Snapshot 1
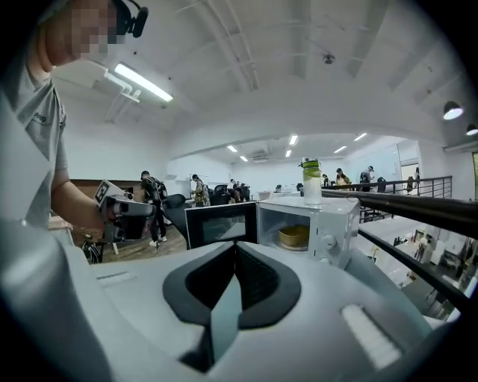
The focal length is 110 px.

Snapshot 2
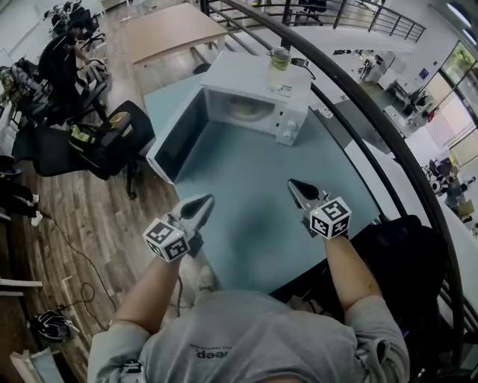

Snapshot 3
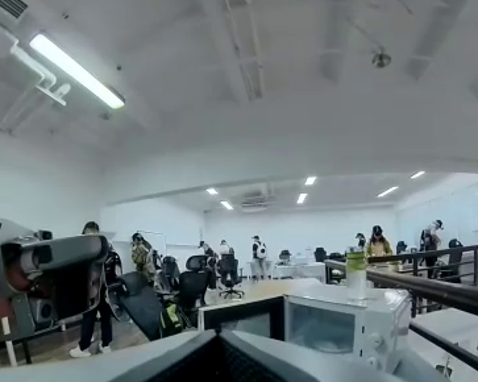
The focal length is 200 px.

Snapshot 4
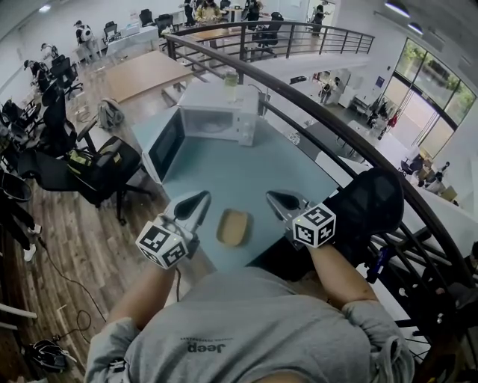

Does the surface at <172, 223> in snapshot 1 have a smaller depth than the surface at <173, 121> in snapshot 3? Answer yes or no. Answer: Yes.
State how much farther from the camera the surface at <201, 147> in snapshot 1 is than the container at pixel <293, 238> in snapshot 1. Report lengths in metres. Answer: 2.45 m.
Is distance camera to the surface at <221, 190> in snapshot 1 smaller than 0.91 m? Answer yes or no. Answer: No.
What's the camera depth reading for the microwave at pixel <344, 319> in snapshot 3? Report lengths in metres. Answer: 0.59 m.
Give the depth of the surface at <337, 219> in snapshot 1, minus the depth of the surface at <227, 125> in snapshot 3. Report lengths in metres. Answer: -2.93 m.
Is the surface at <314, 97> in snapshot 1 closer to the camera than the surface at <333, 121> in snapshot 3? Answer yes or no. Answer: Yes.
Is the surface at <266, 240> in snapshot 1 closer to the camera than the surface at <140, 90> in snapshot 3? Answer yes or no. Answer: Yes.
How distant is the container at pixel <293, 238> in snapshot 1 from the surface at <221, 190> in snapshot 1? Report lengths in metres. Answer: 1.86 m.
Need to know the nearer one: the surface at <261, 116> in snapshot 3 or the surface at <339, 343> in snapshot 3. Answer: The surface at <339, 343> in snapshot 3.
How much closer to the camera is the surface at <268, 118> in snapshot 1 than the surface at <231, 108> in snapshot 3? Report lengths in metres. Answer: 0.91 m.
